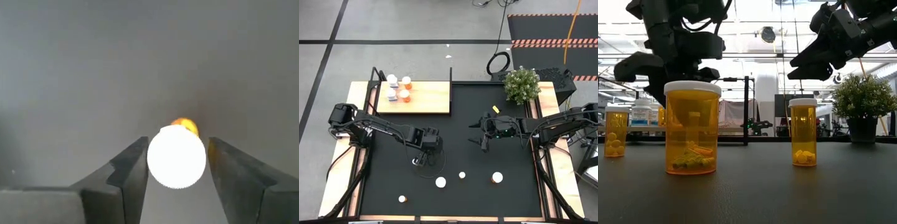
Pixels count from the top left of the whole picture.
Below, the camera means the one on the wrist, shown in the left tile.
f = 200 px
So how far away from us is the white cap seen at (176, 157) in this picture? I need it in meters. Reply in plain English.
Answer:
Around 0.094 meters.
Find the depth of pixel (121, 163). I need it in meters. Reply in plain English.
Answer:
Looks like 0.075 meters.
I want to know how far pixel (35, 177) is from the camera. I need it in meters. Reply in plain English.
Answer:
Somewhere near 0.186 meters.
Range to pixel (249, 129)? I need it in meters. Reply in plain English.
Answer:
Looks like 0.140 meters.
If you stretched a string from pixel (35, 177) straight to the white cap seen at (176, 157), how long would it be? I need it in meters. Reply in plain English.
Answer:
I'd say 0.153 meters.
distance from camera to pixel (10, 20)? I need it in meters. Reply in plain English.
Answer:
Around 0.181 meters.
Is it pixel (98, 133) or pixel (244, 177) that's closer to the camera? Reply in plain English.
Answer:
It's pixel (244, 177).
